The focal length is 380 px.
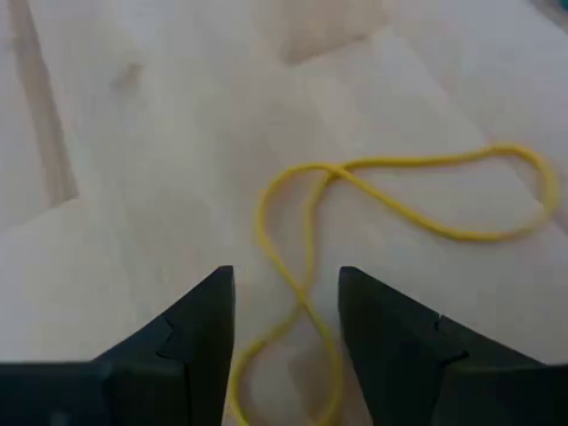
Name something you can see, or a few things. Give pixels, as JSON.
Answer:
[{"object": "yellow band", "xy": [405, 194]}]

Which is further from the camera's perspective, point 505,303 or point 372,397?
point 505,303

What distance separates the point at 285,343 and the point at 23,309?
0.281 ft

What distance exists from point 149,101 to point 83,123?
0.027 metres

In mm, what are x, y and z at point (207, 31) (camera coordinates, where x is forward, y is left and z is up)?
(154, 31, 74)

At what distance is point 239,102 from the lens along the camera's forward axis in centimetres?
13.9

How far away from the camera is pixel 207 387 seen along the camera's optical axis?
0.070m

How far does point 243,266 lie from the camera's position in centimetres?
11.6

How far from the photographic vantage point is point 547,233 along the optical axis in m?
0.113

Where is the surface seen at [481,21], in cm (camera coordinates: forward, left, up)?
(14.3, -7.0, 6.9)

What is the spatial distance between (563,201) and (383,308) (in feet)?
0.242

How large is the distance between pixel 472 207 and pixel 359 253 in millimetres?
36

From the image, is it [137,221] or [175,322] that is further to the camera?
[137,221]

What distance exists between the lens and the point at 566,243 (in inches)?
4.40

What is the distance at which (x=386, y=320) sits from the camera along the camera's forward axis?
0.253ft

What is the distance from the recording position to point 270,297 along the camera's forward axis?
112 millimetres

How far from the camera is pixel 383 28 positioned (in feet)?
0.478

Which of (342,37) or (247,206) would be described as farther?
(342,37)
